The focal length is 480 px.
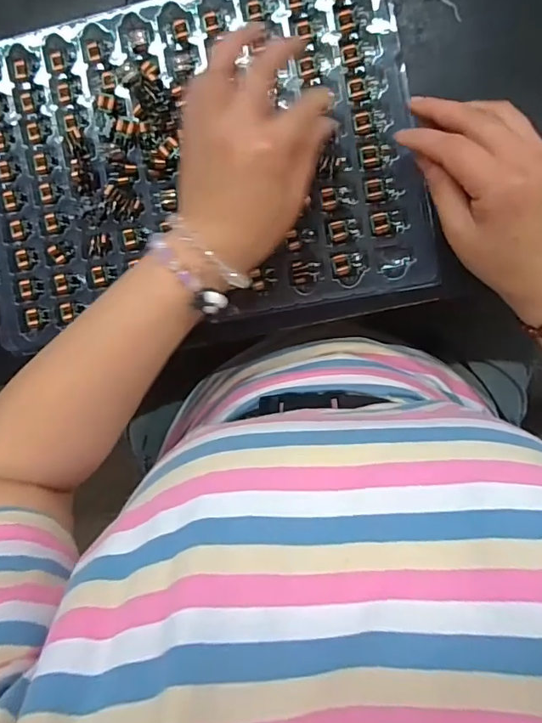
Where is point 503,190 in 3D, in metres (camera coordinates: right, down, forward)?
(0.121, -0.090, 0.241)

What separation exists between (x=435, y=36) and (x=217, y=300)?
245 mm

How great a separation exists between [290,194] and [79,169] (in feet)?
0.591

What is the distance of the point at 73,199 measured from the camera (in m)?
0.347

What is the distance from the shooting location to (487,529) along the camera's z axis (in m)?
0.191

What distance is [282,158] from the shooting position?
0.250 meters

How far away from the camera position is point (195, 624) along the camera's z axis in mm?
166

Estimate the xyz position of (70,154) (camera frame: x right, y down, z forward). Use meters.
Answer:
(-0.154, -0.159, 0.338)

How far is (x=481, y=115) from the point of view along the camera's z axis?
0.255 metres

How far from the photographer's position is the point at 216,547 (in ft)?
0.599

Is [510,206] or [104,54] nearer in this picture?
[510,206]

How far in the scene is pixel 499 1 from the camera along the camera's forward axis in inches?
11.77

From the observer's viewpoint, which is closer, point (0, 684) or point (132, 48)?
point (0, 684)

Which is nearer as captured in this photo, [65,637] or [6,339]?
[65,637]

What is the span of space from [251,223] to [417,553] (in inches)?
6.91

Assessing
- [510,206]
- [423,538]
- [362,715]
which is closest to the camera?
[362,715]

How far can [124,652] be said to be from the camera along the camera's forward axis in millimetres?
170

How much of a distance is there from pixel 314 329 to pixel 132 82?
0.283 m

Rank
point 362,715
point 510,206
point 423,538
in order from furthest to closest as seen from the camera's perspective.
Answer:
point 510,206
point 423,538
point 362,715

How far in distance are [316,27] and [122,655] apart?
1.203 feet

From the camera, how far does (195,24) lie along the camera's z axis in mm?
312

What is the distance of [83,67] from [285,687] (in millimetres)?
389

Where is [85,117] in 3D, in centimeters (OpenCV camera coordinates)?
(-14.1, -18.6, 33.3)
